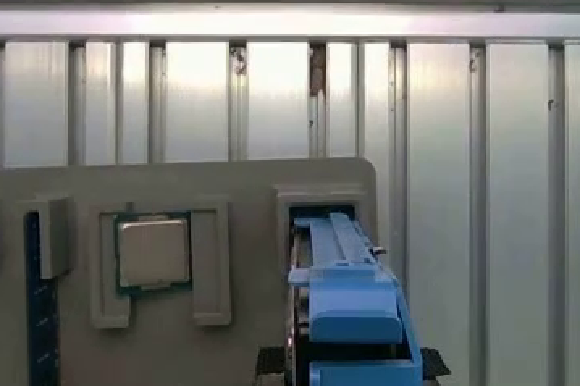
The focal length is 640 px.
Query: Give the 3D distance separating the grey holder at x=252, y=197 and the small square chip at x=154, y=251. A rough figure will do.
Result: Approximately 5 centimeters
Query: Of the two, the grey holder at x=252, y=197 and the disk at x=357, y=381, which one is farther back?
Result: The grey holder
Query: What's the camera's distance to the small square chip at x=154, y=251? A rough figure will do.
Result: Approximately 30 centimeters
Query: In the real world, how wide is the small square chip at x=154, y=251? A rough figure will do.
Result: Approximately 3 centimeters
